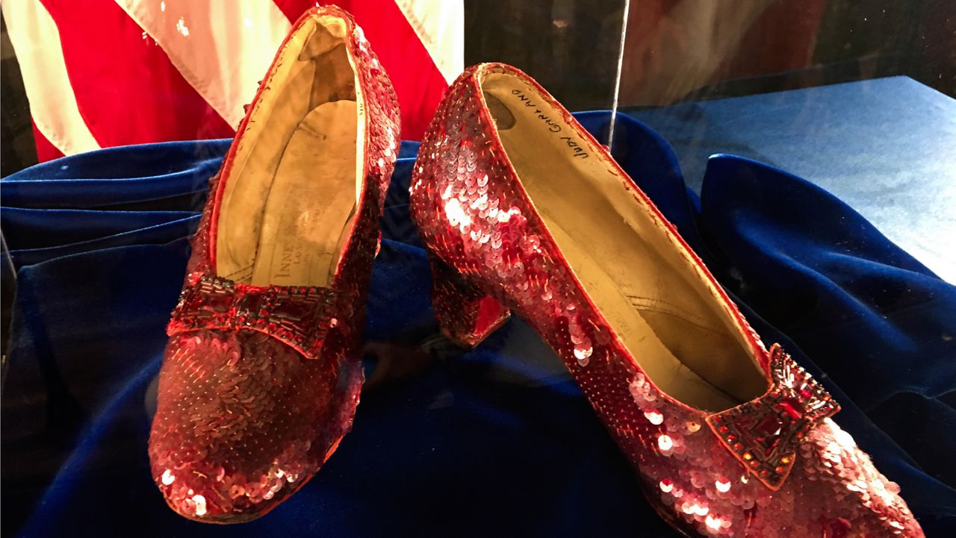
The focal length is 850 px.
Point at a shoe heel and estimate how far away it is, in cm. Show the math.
Location: (463, 307)
Endpoints: (429, 256), (488, 333)
Span in the image = sqrt((488 - 429)^2 + (333 - 256)^2) = 97 px
Physical span: about 4.4 cm
Depth = focal length * physical span / span in the image = 850 * 4.4 / 97 = 38.6 cm
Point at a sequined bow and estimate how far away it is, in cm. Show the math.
Location: (256, 310)
Endpoints: (176, 305), (337, 320)
Span in the image = sqrt((337 - 176)^2 + (320 - 305)^2) = 162 px
Physical span: about 6.0 cm
Depth = focal length * physical span / span in the image = 850 * 6.0 / 162 = 31.5 cm
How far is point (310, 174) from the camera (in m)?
0.43
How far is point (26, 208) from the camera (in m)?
0.46
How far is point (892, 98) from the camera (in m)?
0.48
